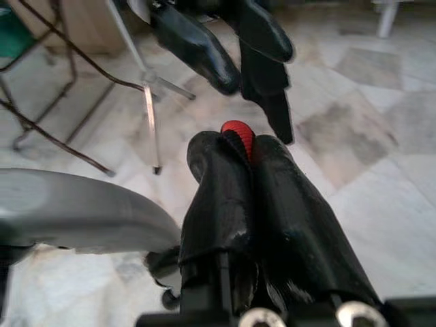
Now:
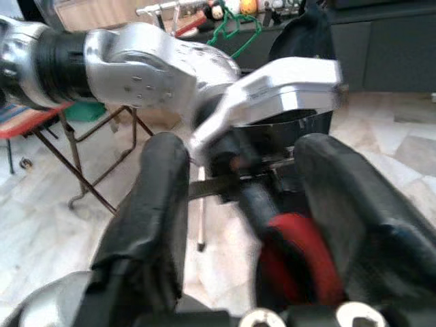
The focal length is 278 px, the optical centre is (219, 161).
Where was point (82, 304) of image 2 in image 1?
on the gripper
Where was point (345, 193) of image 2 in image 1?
on the gripper
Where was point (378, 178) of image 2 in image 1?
on the gripper
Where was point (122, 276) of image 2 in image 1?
on the gripper
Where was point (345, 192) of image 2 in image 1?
on the gripper
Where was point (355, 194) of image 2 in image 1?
on the gripper
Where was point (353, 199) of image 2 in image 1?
on the gripper
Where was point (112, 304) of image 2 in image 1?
on the gripper
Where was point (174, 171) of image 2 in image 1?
on the gripper
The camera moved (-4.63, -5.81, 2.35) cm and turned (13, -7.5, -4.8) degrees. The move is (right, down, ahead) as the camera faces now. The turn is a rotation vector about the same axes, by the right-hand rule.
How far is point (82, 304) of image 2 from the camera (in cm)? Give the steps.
Match in image 1: it moves with the camera, so can't triangulate
Depth by eye ≈ 6.7 cm
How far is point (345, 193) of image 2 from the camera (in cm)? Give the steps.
Match in image 1: it moves with the camera, so can't triangulate
Depth by eye ≈ 6.8 cm
